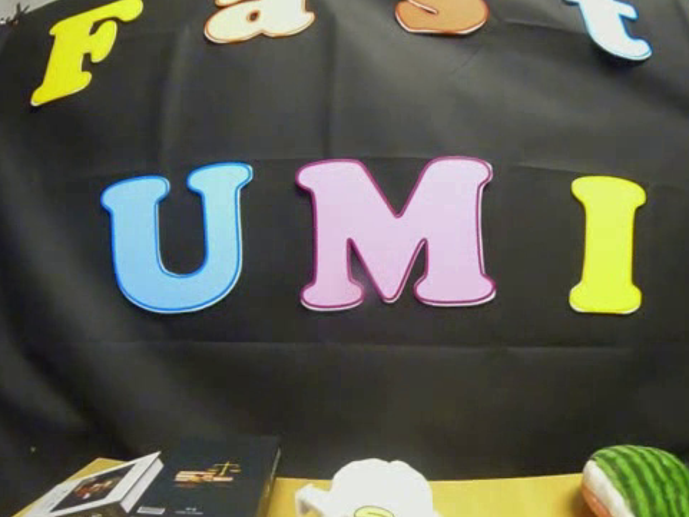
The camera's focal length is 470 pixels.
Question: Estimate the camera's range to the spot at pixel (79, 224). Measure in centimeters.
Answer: 94.0

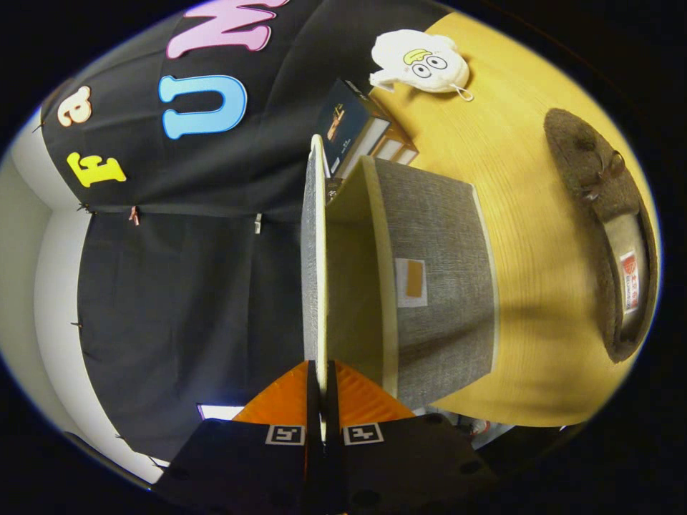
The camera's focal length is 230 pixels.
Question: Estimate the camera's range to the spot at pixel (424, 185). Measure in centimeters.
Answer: 21.8

